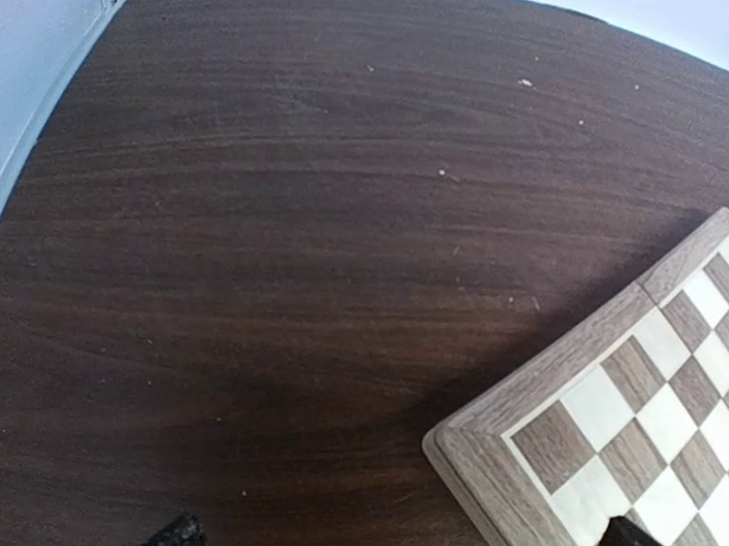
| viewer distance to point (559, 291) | 0.245 meters |
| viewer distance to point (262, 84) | 0.305 meters |
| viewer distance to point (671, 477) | 0.170 meters |
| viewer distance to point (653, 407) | 0.187 meters |
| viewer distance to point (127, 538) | 0.159 meters |
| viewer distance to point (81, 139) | 0.266 meters |
